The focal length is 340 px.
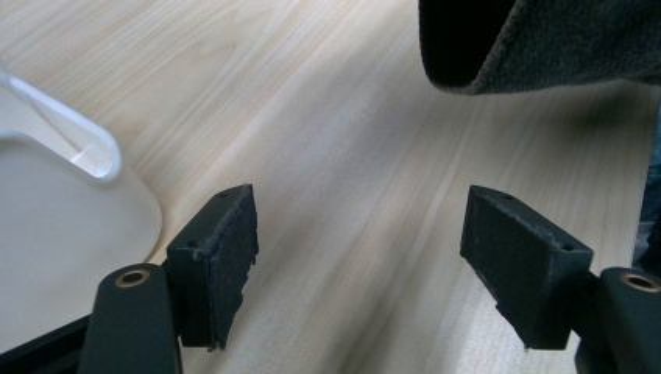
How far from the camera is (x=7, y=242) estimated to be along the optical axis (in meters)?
0.085

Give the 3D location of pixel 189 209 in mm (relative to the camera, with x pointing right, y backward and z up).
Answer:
(-68, -163, -11)

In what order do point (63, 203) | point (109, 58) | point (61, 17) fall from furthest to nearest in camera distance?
point (61, 17) > point (109, 58) > point (63, 203)

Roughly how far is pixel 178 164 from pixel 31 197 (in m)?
0.093

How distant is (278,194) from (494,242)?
104 mm

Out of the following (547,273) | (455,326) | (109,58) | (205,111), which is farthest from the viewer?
(109,58)

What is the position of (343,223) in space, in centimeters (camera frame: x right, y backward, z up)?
(0.6, -15.7, -1.7)

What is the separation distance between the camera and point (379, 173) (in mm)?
168

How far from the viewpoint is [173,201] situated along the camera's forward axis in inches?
6.48

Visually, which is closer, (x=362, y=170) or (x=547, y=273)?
(x=547, y=273)

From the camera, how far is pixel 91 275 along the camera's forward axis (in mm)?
119

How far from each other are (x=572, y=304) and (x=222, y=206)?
0.266ft

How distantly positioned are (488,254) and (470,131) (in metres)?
0.105

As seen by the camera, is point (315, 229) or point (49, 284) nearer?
point (49, 284)

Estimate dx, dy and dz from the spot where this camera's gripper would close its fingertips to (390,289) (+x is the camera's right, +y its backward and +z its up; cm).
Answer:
(1.6, -2.9, -3.5)

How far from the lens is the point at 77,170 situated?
3.59 inches

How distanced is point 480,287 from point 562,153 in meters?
0.085

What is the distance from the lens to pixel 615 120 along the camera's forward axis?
17.8cm

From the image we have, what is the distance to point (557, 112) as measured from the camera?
182 mm

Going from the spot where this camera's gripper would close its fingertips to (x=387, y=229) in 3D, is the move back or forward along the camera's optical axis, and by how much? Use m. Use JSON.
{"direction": "forward", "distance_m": 0.041}

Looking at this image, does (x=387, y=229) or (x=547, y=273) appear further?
(x=387, y=229)

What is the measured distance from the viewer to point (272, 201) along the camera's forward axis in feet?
0.535

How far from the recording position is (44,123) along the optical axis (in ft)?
0.479

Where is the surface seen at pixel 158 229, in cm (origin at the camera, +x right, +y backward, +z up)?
(-7.7, -15.1, -1.9)

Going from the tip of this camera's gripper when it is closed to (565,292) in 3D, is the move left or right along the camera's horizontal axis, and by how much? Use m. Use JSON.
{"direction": "right", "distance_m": 0.039}

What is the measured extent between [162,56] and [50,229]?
0.156m

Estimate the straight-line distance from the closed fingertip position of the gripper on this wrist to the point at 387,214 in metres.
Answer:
0.048
